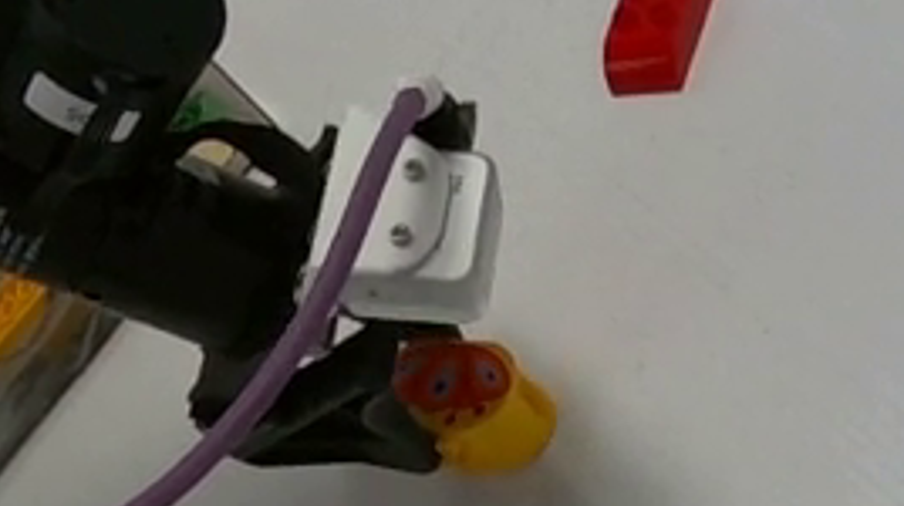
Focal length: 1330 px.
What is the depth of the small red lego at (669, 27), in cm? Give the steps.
Real size: about 3.6 cm
Opposite edges: (617, 10), (700, 37)
Size in pixels = sqrt((700 - 617)^2 + (37 - 10)^2) = 87 px
Depth = focal length * real size / size in pixels = 1330 * 3.6 / 87 = 55.0 cm
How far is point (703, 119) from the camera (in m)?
0.518
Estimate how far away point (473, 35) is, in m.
0.622
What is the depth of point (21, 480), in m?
0.681
